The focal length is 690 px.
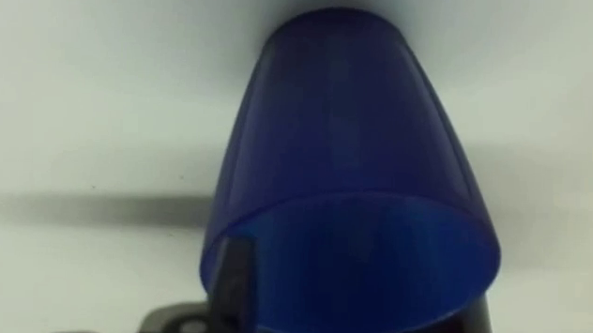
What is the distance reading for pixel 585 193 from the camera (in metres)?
0.289

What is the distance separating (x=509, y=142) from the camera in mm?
262

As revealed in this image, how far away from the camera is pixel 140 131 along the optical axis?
0.838ft

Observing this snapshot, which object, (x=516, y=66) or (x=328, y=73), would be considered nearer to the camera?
(x=328, y=73)

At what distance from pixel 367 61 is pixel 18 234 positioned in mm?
199

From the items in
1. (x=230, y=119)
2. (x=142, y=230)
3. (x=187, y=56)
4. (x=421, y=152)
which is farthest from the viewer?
(x=142, y=230)

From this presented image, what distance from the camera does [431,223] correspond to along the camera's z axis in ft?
0.660

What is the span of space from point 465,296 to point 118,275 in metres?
0.205

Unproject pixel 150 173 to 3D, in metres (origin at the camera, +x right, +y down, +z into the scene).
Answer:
(-0.058, 0.003, 0.275)

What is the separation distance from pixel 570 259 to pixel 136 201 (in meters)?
0.207

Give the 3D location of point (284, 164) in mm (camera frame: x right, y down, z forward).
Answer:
(-3, 0, 159)

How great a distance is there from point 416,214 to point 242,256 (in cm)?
8.0

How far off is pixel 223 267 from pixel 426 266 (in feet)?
0.269

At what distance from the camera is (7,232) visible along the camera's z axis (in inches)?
12.22

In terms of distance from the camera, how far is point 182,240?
1.040ft

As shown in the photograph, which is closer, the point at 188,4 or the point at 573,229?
the point at 188,4

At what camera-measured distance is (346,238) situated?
0.215 m

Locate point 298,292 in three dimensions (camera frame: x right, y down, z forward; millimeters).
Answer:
(1, 38, 206)

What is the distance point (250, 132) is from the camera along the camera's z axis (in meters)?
0.177

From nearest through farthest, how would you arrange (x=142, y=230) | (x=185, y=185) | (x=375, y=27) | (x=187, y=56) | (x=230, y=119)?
(x=375, y=27) < (x=187, y=56) < (x=230, y=119) < (x=185, y=185) < (x=142, y=230)

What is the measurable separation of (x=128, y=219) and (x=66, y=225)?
0.029 metres

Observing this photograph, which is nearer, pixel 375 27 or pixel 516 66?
pixel 375 27

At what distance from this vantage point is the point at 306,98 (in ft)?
0.575
